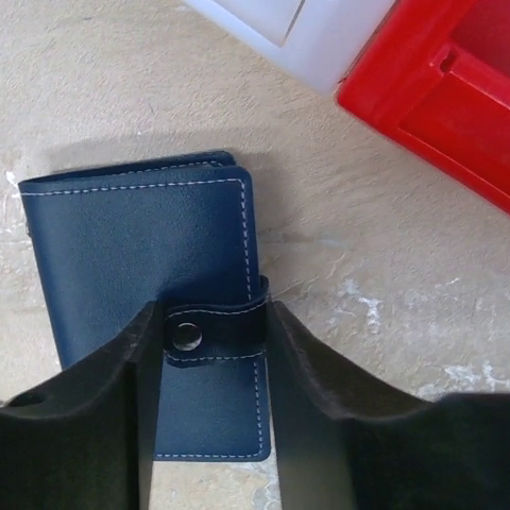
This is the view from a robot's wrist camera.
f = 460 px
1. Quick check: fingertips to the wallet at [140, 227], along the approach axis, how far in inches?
0.5
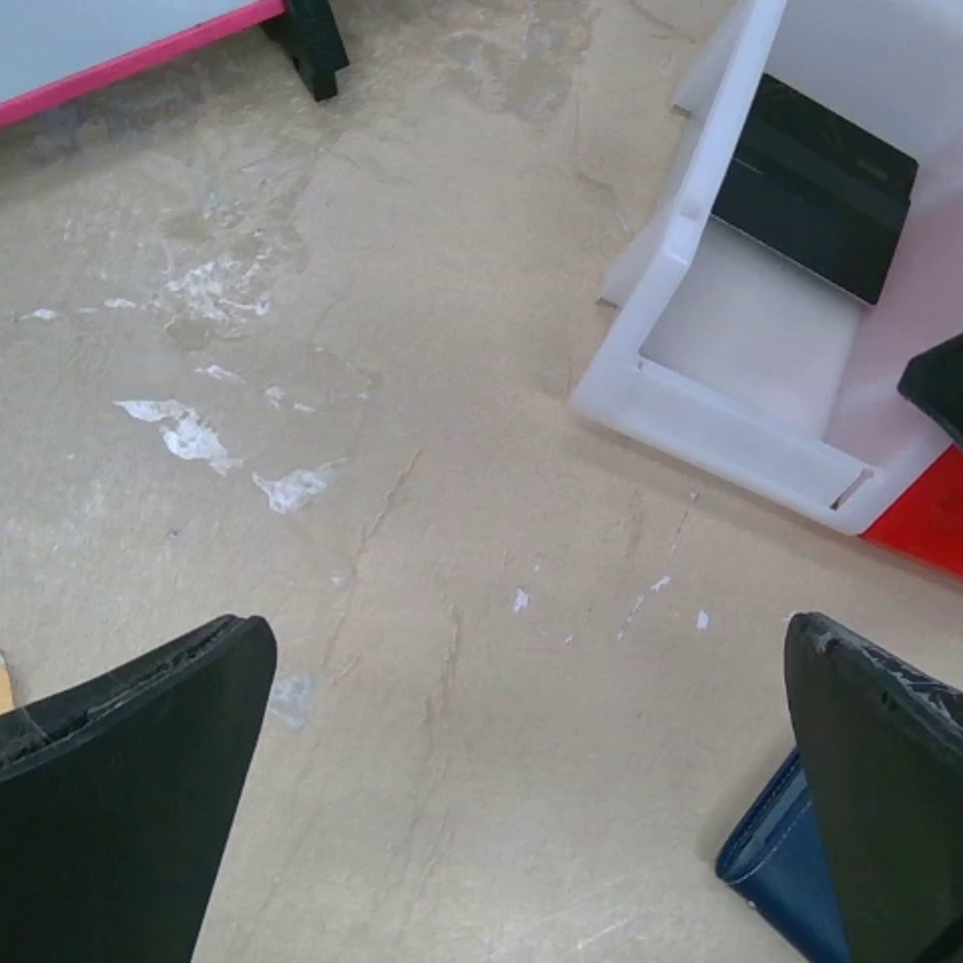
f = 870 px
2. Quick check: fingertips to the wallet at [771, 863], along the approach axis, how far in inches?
1.1
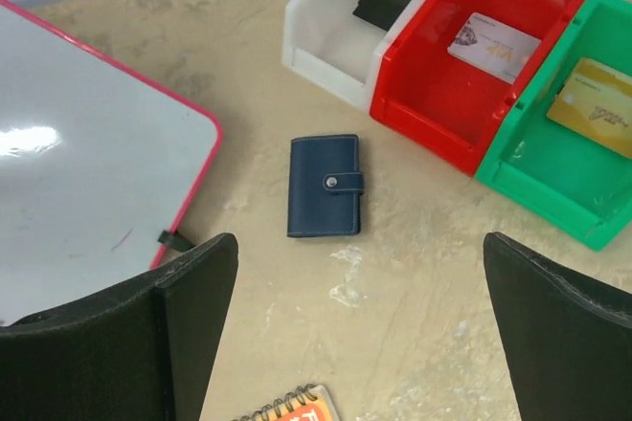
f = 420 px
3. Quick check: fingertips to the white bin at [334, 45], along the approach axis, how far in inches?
14.0
